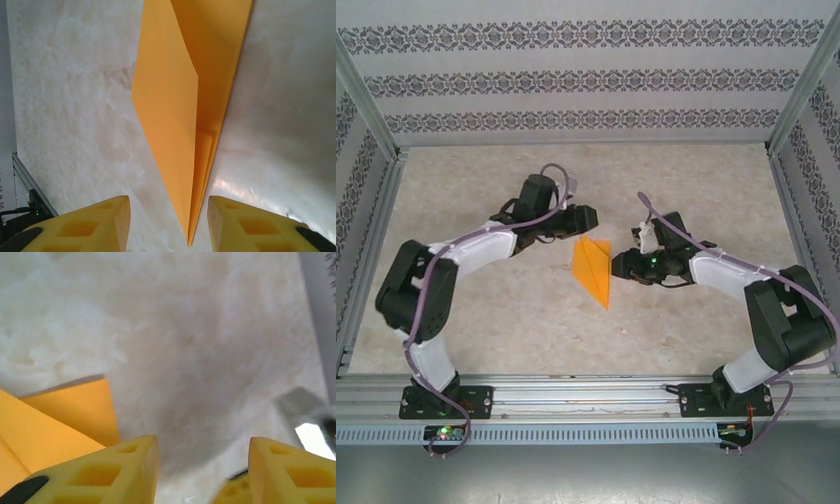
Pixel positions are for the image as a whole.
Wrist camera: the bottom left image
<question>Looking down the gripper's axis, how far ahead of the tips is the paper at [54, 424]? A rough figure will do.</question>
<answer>0.06 meters</answer>
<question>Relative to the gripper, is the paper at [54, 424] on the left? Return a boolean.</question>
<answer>true</answer>
